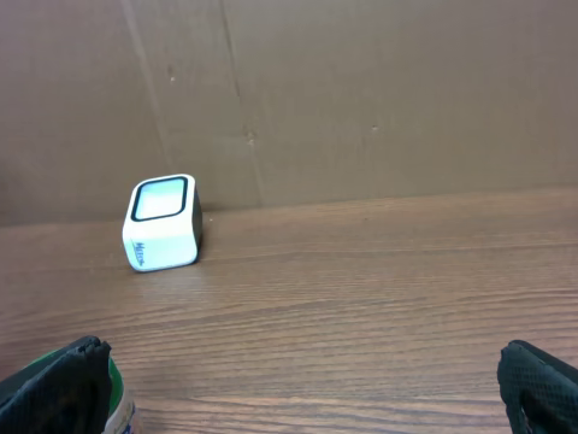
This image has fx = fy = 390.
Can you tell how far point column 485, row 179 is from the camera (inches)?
The depth is 22.7 in.
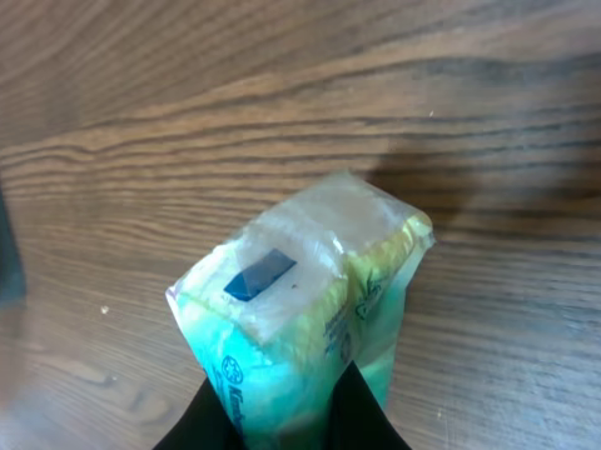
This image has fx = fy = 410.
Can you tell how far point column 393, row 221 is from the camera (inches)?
The depth is 3.7 in.
